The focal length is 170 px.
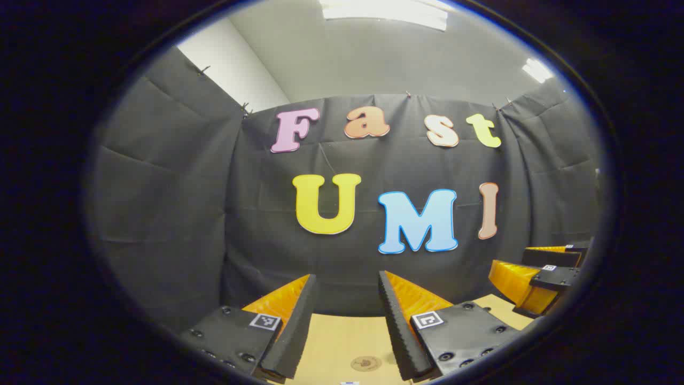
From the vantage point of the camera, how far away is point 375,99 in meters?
0.83

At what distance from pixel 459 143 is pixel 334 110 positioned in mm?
702

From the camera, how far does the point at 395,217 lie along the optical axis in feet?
2.06

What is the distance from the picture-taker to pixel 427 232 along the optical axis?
1.925 ft

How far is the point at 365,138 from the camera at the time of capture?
2.492 ft

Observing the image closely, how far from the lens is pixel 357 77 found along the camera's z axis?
6.105ft

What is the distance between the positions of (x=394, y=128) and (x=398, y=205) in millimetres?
433

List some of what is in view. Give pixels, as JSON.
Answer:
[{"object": "coaster", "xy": [366, 363]}, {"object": "table", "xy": [342, 337]}]

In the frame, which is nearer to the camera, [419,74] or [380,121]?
[380,121]

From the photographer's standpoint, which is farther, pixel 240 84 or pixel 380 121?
pixel 240 84

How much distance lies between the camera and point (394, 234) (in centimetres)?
61.2

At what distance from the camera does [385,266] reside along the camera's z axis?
1.960ft

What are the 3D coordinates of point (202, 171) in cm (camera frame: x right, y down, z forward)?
(-77.8, -14.0, 70.4)

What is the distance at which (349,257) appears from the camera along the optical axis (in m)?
0.63

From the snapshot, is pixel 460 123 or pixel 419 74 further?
pixel 419 74

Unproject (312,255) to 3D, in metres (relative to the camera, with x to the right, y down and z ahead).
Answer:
(-0.126, 0.293, 0.665)

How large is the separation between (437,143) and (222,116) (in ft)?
4.40

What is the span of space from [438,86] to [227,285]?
3.31m
